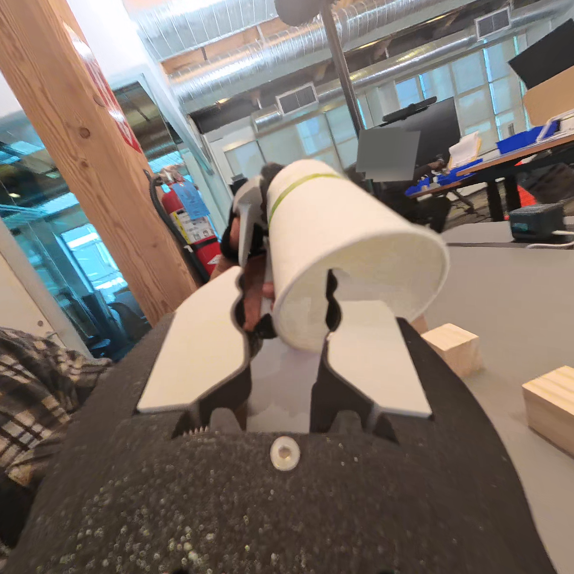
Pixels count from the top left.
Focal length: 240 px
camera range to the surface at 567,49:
49.6 inches.
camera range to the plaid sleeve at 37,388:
10.3 inches.
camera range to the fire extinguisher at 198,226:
28.8 inches.
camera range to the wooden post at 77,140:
24.3 inches.
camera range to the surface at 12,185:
118.9 inches.
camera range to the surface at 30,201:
126.1 inches.
